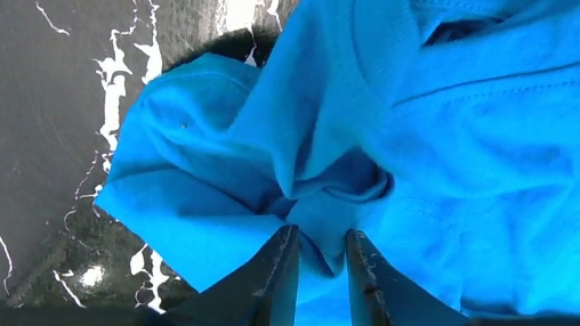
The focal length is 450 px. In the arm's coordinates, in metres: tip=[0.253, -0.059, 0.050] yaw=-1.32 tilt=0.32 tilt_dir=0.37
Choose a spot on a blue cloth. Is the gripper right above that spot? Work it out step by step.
Blue cloth: at (469, 99)
Where the gripper would land: (325, 208)
Offset right in the image ≈ 0.044 m
Offset up in the image ≈ 0.047 m
Image right, in the arm's axes = (cos(yaw), sin(yaw)) = (cos(-1.32), sin(-1.32)) = (0.248, -0.969)
Image up, in the arm's axes = (-sin(yaw), cos(yaw)) = (0.969, 0.248)
Move = offset right · image right + offset up · image up = 0.044 · (0.248, -0.969) + 0.047 · (0.969, 0.248) = (0.056, -0.031) m
New position = tip + move = (0.253, -0.059) + (0.056, -0.031) = (0.309, -0.090) m
Length of the move = √(0.056² + (-0.031)²) = 0.064 m
Lined up (within 0.02 m)? 0.064 ≥ 0.02, so no
